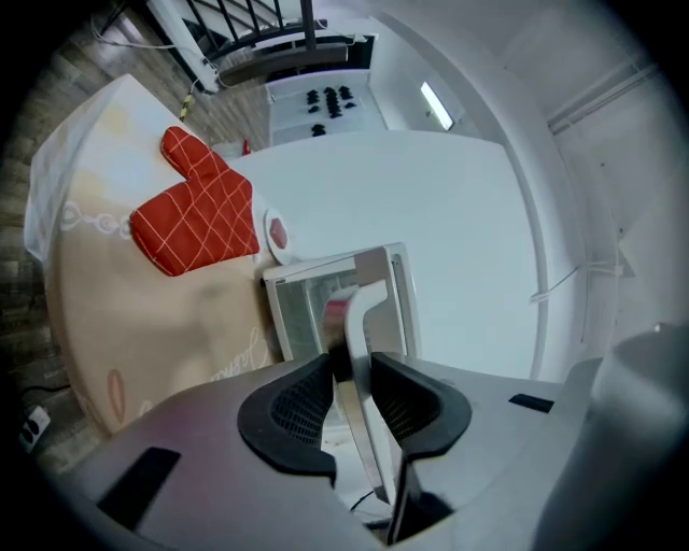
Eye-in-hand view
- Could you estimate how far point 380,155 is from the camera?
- 23.6 inches
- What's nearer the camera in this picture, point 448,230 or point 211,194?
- point 211,194
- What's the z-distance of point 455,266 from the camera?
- 24.4 inches
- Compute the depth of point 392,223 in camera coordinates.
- 23.8 inches
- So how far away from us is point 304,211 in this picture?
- 23.2 inches
